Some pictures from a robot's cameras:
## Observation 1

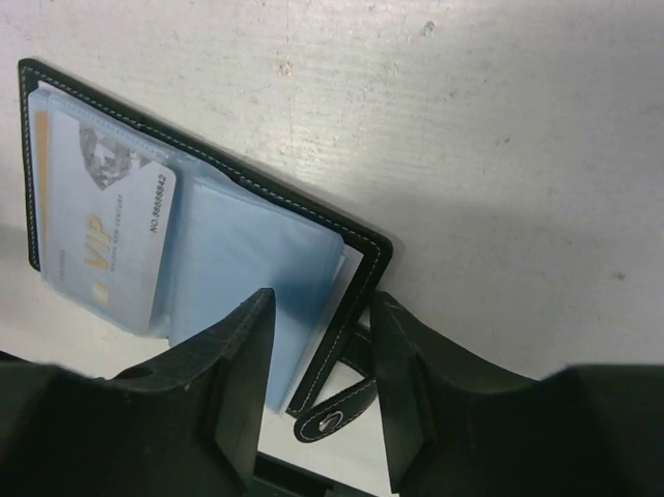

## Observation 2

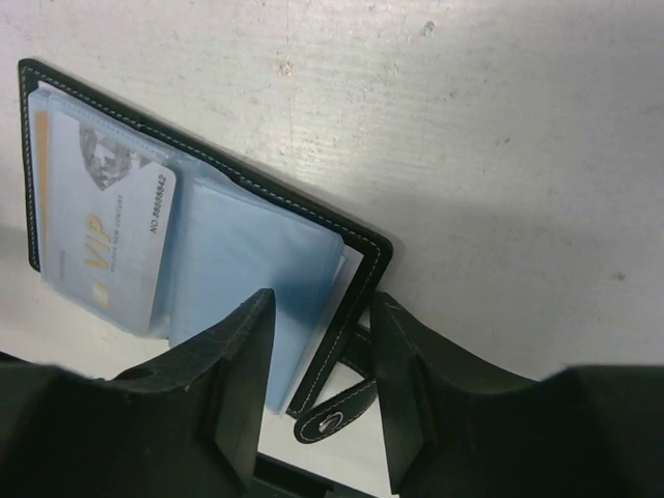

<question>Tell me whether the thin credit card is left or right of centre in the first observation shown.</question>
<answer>Left.</answer>
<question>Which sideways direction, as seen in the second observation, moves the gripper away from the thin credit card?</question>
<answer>Right.</answer>
